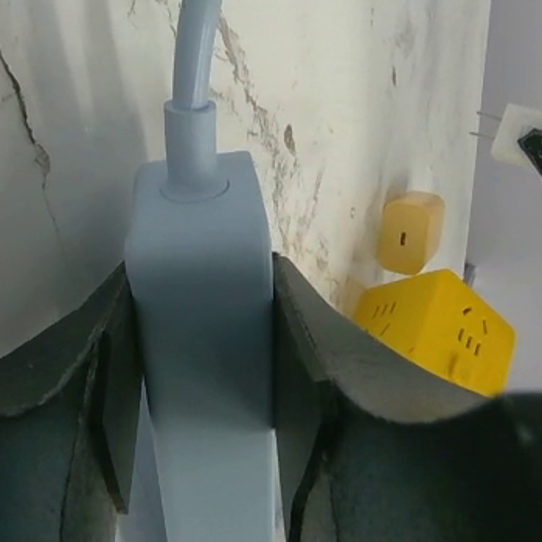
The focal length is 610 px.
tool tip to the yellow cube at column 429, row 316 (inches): 7
